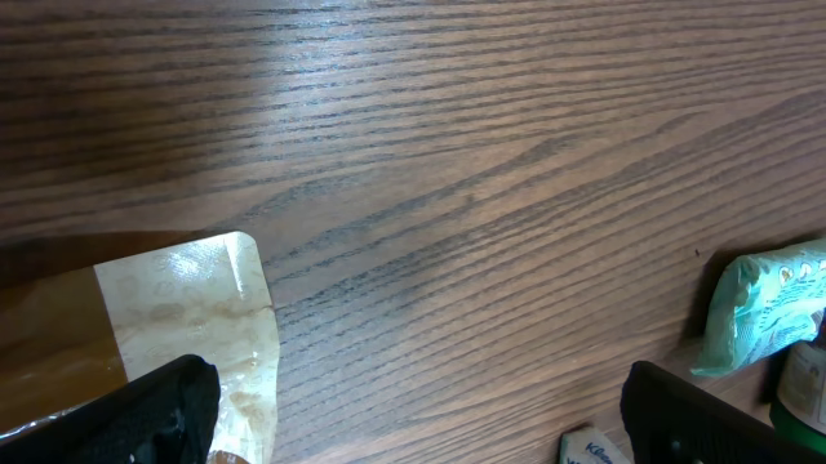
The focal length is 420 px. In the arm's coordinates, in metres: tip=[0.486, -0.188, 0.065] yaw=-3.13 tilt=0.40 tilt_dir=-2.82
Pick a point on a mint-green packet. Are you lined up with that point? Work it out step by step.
Mint-green packet: at (769, 294)
Going straight down, the gripper lands at: (342, 265)
Error right in the image ~ 0.228 m
Error up in the image ~ -0.042 m
Image right, in the arm's axes = (cos(yaw), sin(yaw)) = (cos(-3.13), sin(-3.13)) = (-1.000, -0.012)
Image up, in the arm's axes = (-sin(yaw), cos(yaw)) = (0.012, -1.000)
Move = error right * image right + error up * image up = 0.228 * (-1.000, -0.012) + (-0.042) * (0.012, -1.000) = (-0.229, 0.039) m
New position = tip + move = (0.486, -0.188) + (-0.229, 0.039) = (0.257, -0.149) m
Distance to move = sqrt((-0.229)**2 + 0.039**2) = 0.232 m
Lined up (within 0.02 m)? 0.232 >= 0.02, so no
